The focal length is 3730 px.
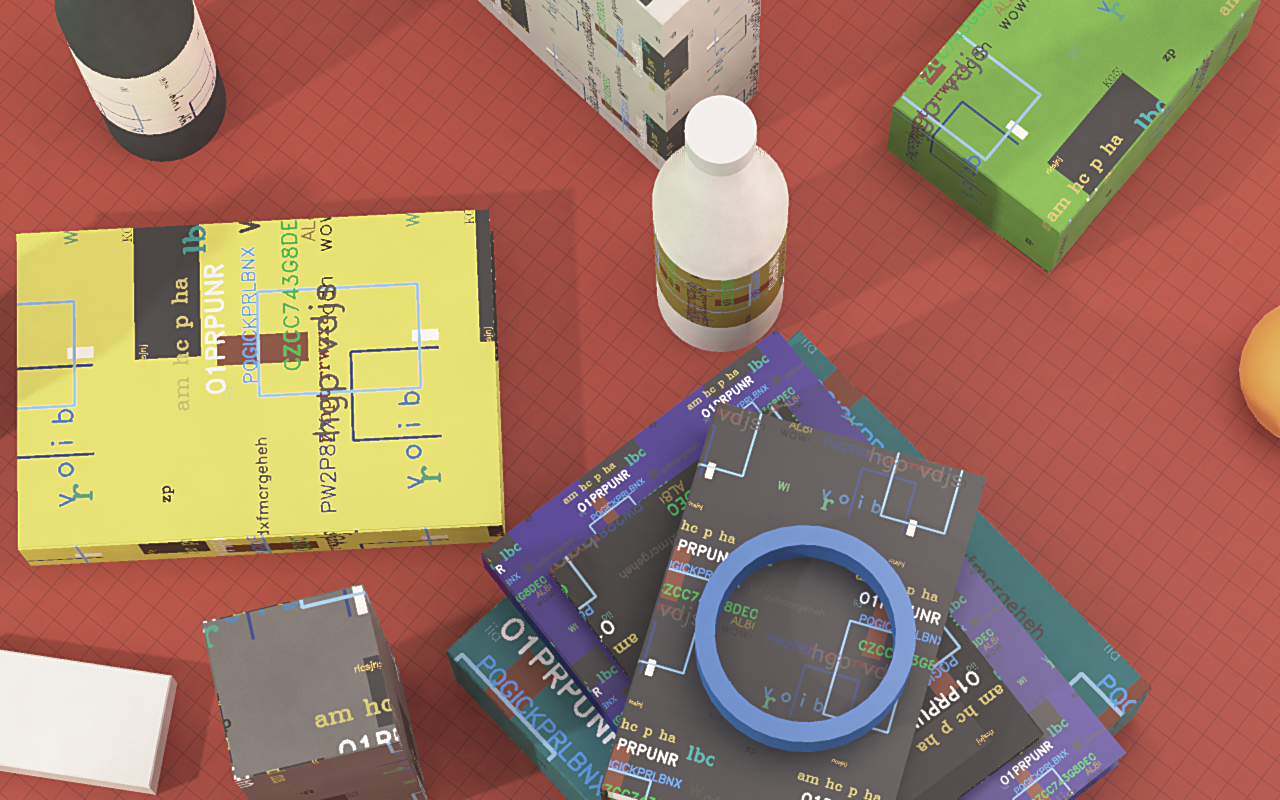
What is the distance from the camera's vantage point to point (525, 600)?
5.360ft

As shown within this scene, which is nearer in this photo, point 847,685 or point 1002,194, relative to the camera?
point 847,685

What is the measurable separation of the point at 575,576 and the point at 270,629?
149 millimetres

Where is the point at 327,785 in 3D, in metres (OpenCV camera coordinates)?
(-0.133, 0.164, 1.589)

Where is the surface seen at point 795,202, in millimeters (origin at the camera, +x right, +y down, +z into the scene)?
(74, -95, 1785)

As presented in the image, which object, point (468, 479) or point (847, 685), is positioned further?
point (468, 479)

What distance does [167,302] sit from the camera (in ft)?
5.716

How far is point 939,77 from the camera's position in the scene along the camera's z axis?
1.732 metres

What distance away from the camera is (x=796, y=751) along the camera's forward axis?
5.159ft

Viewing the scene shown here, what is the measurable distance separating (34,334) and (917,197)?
0.423m

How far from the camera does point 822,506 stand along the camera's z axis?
160.0cm

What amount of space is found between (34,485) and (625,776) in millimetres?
333

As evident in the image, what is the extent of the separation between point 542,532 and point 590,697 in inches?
2.97

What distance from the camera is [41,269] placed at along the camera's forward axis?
5.734 feet

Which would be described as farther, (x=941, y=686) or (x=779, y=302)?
(x=779, y=302)

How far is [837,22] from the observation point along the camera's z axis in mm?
1809

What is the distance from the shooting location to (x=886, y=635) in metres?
1.585
